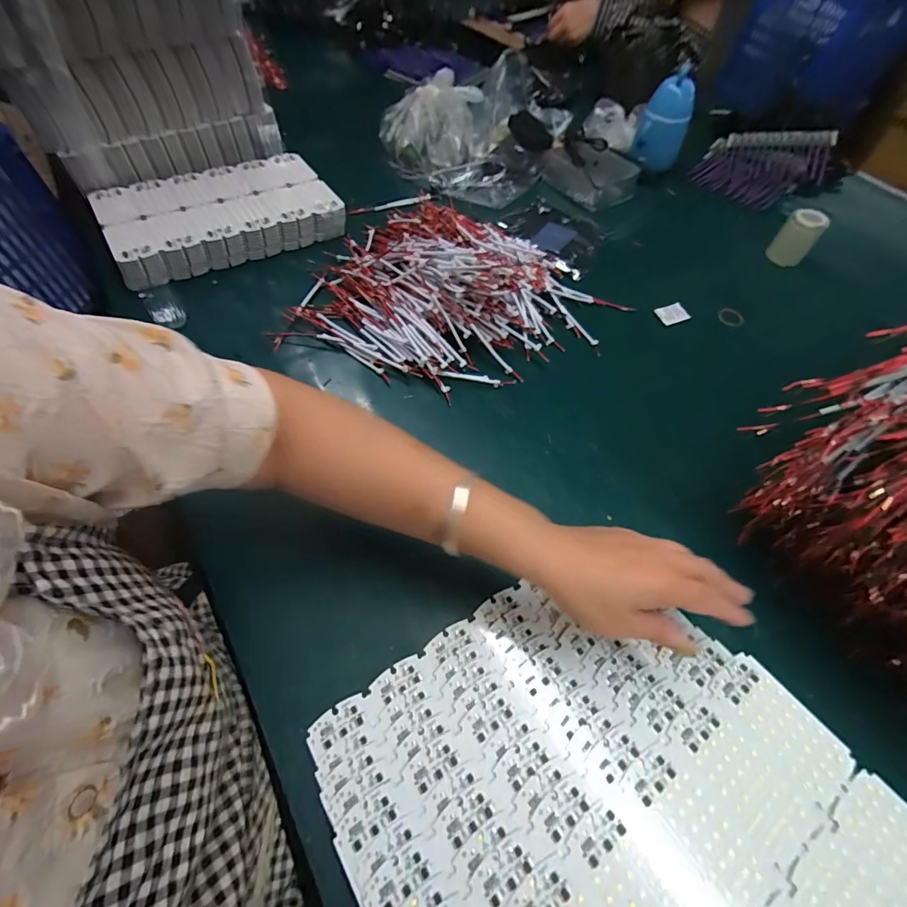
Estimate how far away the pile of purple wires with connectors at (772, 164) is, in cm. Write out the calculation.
Edge pixels: (691, 171), (827, 168)
Actual span ≈ 24.3 cm
Apparent span = √((827 − 691)² + (171 − 168)²) = 136 px
Focal length ≈ 420 px
Distance = focal length × actual span / apparent span = 420 × 24.3 / 136 = 75.0 cm
